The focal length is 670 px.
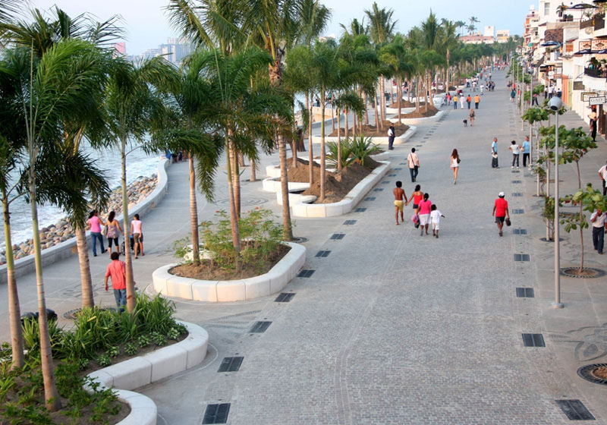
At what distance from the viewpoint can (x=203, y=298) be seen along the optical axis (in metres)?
13.7

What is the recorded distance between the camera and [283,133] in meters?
15.2

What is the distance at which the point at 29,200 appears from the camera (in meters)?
9.17

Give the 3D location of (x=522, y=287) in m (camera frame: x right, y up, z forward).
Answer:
(4.51, -1.54, 13.75)

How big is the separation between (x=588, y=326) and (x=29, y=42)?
33.3 ft

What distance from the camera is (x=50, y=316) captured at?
1199 cm

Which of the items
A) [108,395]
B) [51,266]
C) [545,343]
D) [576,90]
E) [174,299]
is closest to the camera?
[108,395]

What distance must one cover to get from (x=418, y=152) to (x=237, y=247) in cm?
2205

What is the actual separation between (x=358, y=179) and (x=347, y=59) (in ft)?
17.9

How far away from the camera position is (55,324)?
10.3m

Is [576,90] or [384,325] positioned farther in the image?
[576,90]

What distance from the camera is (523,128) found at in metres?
42.1

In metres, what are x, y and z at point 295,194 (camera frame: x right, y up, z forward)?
(-0.28, 0.63, 23.53)

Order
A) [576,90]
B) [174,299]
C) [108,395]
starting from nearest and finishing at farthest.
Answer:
[108,395] → [174,299] → [576,90]

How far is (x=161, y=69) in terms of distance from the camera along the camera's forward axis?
11.7 m

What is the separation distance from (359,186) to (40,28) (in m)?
15.7

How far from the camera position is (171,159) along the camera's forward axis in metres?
37.0

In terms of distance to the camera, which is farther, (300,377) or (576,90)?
(576,90)

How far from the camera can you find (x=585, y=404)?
8.77 m

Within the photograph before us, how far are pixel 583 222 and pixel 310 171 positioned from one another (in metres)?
11.8

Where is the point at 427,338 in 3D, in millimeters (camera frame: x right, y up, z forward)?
(2086, -2124, 11219)

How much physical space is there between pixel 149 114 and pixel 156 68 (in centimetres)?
126

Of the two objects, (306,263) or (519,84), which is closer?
(306,263)
